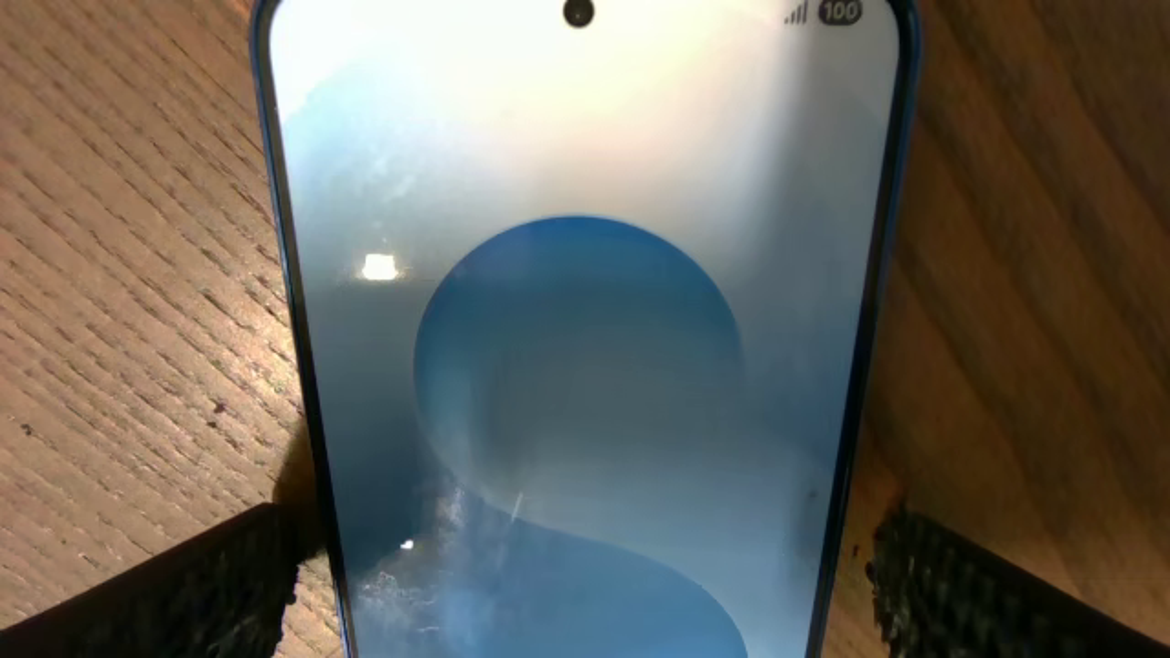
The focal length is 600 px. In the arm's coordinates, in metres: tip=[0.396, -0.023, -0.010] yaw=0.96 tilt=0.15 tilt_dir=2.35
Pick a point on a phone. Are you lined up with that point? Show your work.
Phone: pixel (587, 174)
Spot straight below the gripper: (583, 539)
Offset right in the image ≈ -0.001 m
Offset up in the image ≈ 0.057 m
Image right, in the arm's axes = (cos(yaw), sin(yaw)) = (cos(0.96), sin(0.96)) = (0.574, 0.819)
Image up, in the arm's axes = (-sin(yaw), cos(yaw)) = (-0.819, 0.574)
Move = offset right × image right + offset up × image up = -0.001 × (0.574, 0.819) + 0.057 × (-0.819, 0.574) = (-0.047, 0.032) m
Target = tip + move = (0.396, -0.023) + (-0.047, 0.032) = (0.349, 0.009) m
Distance to move = √((-0.047)² + 0.032²) = 0.057 m
Lined up (within 0.02 m)? 0.057 ≥ 0.02, so no
